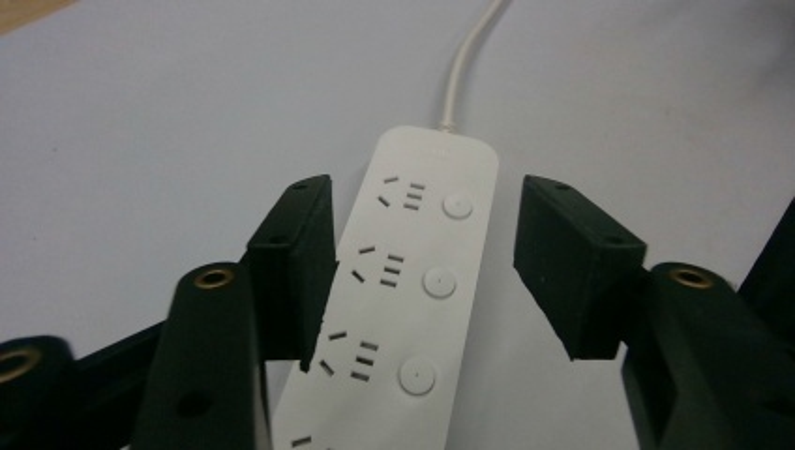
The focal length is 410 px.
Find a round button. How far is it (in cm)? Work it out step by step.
Location: (419, 374)
Endpoints: (417, 357), (417, 394)
Size in the image = 394 - 357 = 37 px
True size ≈ 1.5 cm
Depth = focal length * true size / size in the image = 410 * 1.5 / 37 = 16.6 cm
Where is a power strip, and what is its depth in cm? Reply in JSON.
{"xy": [372, 398], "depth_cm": 16.7}
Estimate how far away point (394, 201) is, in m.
0.212
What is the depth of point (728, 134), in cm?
26.7
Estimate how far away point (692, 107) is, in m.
0.279
